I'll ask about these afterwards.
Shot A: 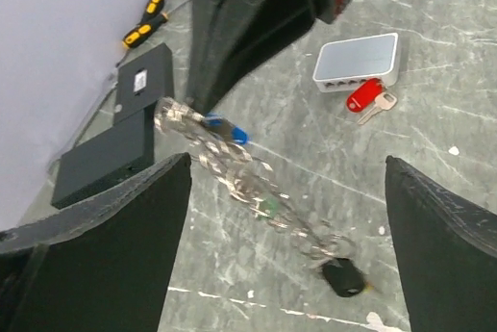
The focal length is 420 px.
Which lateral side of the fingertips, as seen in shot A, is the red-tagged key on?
Right.
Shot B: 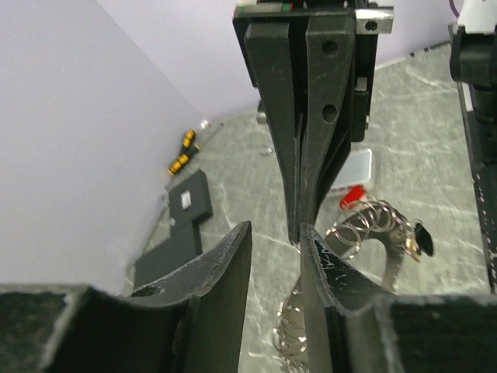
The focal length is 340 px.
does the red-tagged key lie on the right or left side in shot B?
Right.
